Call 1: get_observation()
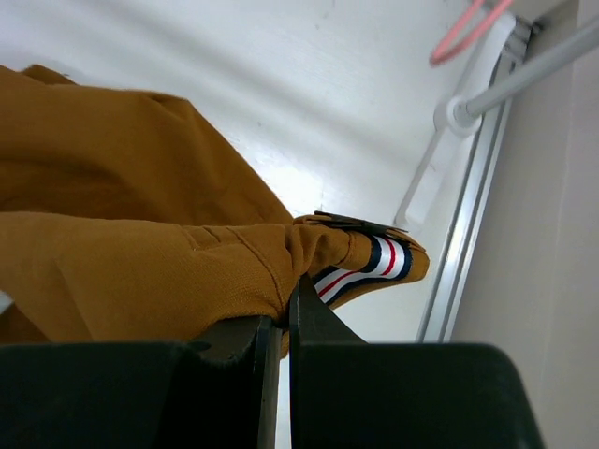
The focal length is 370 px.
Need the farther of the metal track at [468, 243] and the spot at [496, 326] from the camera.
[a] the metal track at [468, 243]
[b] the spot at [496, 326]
[a]
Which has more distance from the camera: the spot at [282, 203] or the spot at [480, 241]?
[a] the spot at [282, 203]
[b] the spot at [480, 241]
[b]
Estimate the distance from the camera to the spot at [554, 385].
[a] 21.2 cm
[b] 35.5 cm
[b]
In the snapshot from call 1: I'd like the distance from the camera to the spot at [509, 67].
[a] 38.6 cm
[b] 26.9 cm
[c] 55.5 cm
[c]
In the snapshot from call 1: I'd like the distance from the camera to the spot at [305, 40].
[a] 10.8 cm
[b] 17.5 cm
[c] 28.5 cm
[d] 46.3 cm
[d]
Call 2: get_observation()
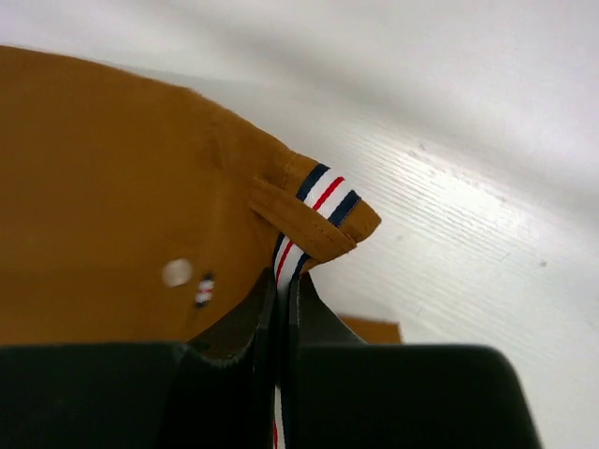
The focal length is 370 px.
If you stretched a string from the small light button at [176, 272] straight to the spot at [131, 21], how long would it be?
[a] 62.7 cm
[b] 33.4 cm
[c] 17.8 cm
[c]
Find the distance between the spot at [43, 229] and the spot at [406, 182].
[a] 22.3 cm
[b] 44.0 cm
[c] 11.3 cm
[a]
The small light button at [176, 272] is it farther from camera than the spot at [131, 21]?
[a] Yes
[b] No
[b]
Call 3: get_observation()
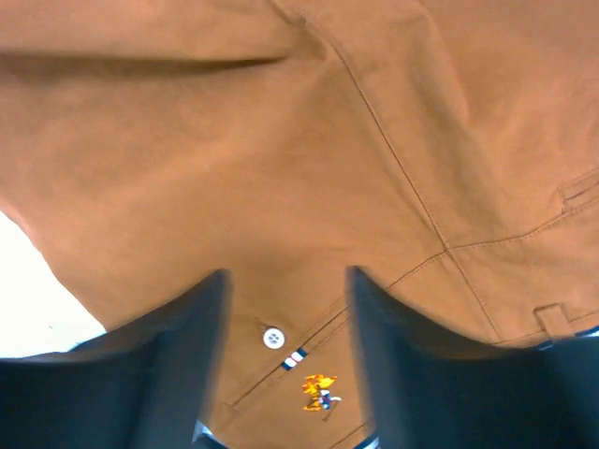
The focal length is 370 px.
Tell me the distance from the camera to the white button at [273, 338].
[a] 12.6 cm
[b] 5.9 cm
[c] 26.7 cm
[c]
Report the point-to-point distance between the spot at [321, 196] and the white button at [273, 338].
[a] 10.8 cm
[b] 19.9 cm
[a]
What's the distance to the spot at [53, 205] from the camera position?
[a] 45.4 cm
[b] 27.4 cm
[b]
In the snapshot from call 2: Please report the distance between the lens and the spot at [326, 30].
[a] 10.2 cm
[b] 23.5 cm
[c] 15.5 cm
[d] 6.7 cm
[b]
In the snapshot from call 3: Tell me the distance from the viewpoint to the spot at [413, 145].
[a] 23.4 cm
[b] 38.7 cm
[a]
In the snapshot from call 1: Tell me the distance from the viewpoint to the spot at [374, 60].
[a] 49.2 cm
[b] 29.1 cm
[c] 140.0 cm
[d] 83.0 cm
[a]
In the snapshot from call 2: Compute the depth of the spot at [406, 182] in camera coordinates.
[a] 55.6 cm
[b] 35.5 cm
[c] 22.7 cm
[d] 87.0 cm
[c]
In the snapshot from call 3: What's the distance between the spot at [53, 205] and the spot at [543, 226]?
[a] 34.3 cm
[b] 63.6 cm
[a]
